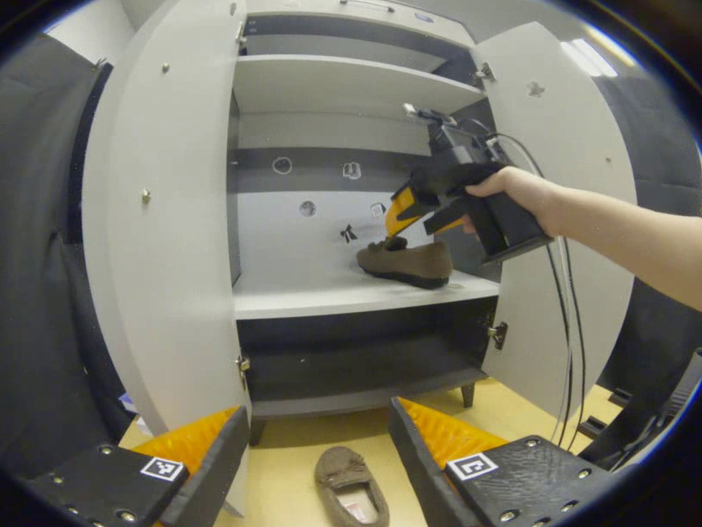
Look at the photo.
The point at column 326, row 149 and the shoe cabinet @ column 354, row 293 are 36 centimeters apart.
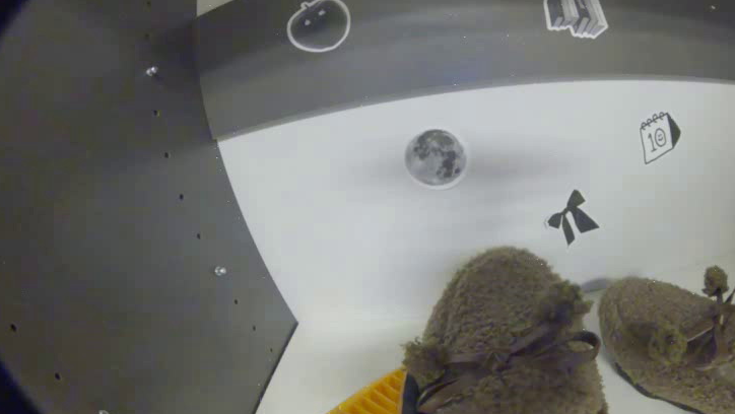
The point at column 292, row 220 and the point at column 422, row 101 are 14 centimeters apart.
